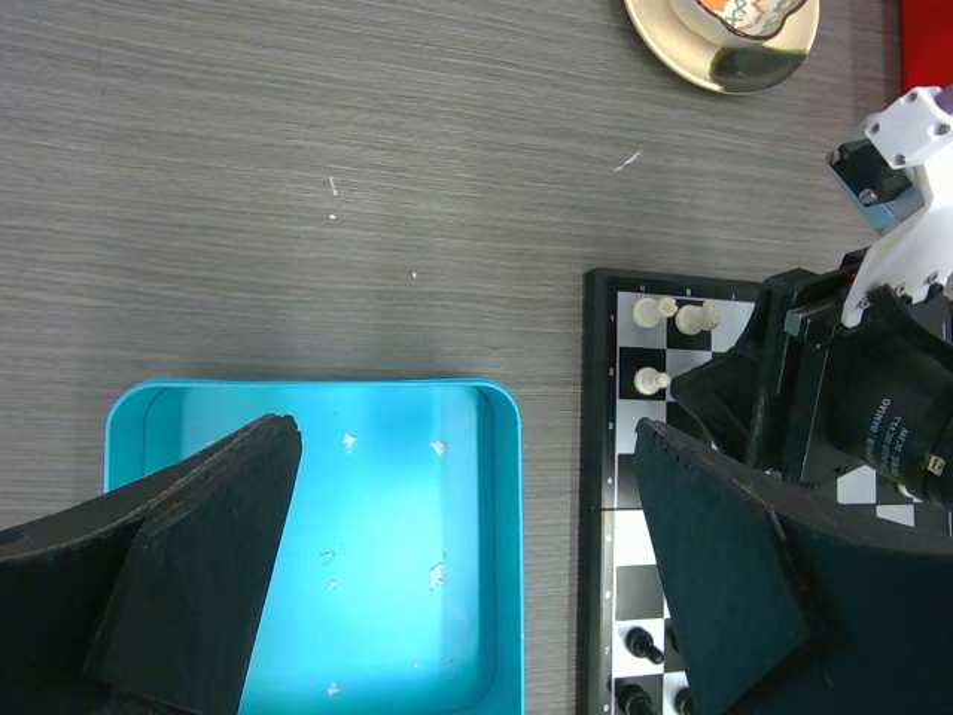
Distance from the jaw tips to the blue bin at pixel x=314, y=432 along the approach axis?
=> 9.2 cm along the approach axis.
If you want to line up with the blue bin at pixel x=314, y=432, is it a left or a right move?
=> Left, judging by the image.
